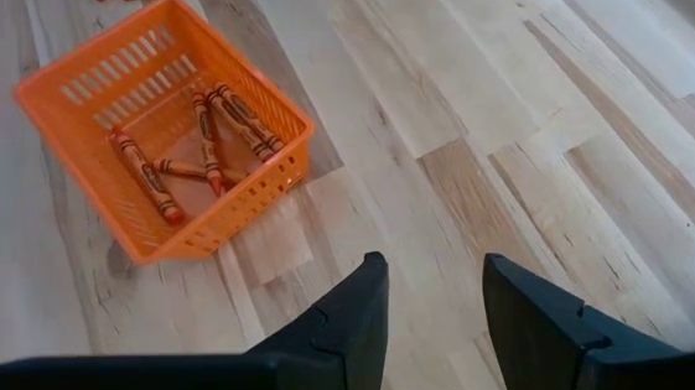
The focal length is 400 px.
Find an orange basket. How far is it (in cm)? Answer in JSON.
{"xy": [122, 83], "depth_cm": 26.9}
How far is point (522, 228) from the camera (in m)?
0.255
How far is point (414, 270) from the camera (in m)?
0.246
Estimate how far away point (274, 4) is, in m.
0.334
